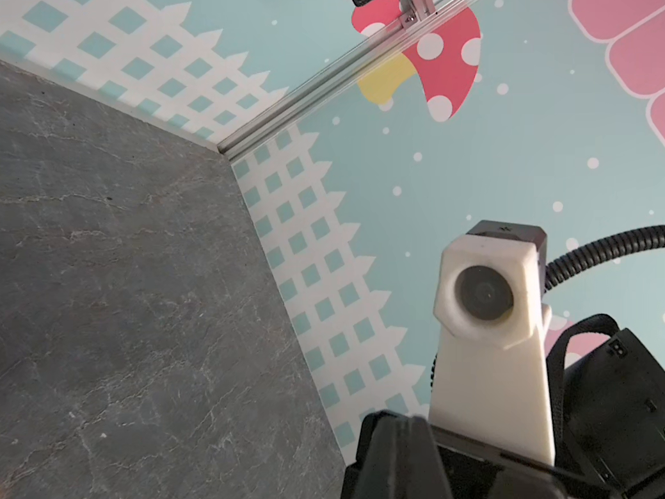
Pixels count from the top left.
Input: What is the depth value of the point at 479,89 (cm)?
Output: It's 66.0 centimeters away.
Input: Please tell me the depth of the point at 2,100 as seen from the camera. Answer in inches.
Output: I'd estimate 17.8 inches.
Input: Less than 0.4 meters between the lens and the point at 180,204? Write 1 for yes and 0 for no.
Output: 0
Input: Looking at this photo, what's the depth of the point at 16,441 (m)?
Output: Its depth is about 0.344 meters.
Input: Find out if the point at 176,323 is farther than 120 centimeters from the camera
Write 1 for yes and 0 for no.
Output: 0
